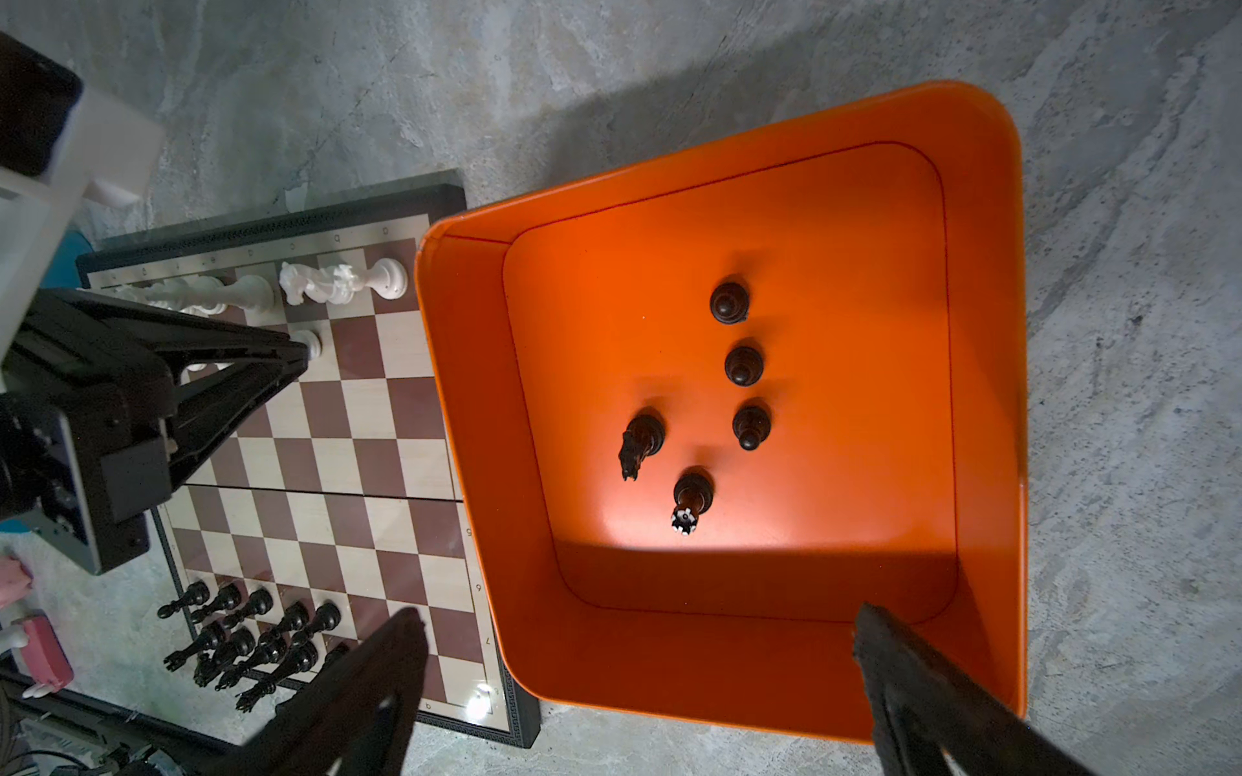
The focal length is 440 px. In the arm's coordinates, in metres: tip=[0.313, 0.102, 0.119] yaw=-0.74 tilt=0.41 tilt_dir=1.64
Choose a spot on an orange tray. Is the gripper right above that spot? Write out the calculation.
Orange tray: at (856, 208)
Where the gripper would land: (706, 455)
Gap right in the image ≈ 0.052 m
Gap up in the image ≈ 0.095 m
Image right, in the arm's axes = (cos(yaw), sin(yaw)) = (cos(-0.74), sin(-0.74)) = (0.738, -0.674)
Image up, in the arm's axes = (-sin(yaw), cos(yaw)) = (0.674, 0.738)
Move = gap right × image right + gap up × image up = 0.052 × (0.738, -0.674) + 0.095 × (0.674, 0.738) = (0.102, 0.035) m
Target = tip + move = (0.313, 0.102) + (0.102, 0.035) = (0.415, 0.137) m
Length of the move = √(0.102² + 0.035²) = 0.108 m
Lined up (within 0.02 m)? 0.108 ≥ 0.02, so no
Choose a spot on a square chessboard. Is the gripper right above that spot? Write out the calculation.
Square chessboard: at (321, 510)
Where the gripper would land: (706, 455)
Gap right in the image ≈ -0.225 m
Gap up in the image ≈ -0.051 m
Image right, in the arm's axes = (cos(yaw), sin(yaw)) = (cos(-0.74), sin(-0.74)) = (0.738, -0.674)
Image up, in the arm's axes = (-sin(yaw), cos(yaw)) = (0.674, 0.738)
Move = gap right × image right + gap up × image up = -0.225 × (0.738, -0.674) + (-0.051) × (0.674, 0.738) = (-0.200, 0.114) m
Target = tip + move = (0.313, 0.102) + (-0.200, 0.114) = (0.113, 0.216) m
Length of the move = √((-0.200)² + 0.114²) = 0.230 m
Lined up (within 0.02 m)? 0.230 ≥ 0.02, so no
